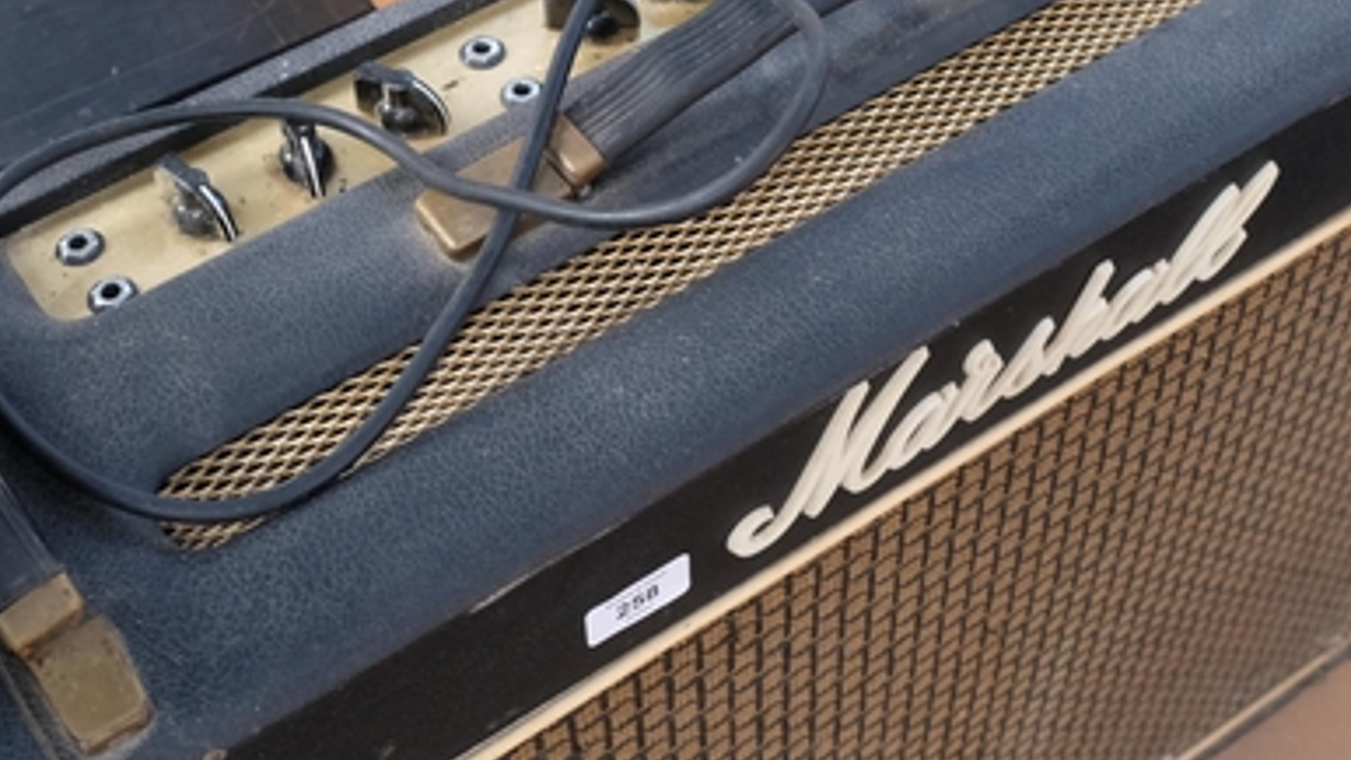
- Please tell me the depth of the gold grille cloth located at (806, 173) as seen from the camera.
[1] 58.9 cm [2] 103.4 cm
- [2]
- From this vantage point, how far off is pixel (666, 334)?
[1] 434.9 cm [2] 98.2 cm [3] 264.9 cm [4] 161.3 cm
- [2]
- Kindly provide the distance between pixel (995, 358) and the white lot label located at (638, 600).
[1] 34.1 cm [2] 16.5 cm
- [2]
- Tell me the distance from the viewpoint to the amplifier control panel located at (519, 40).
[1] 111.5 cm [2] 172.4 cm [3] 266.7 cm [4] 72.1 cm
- [1]
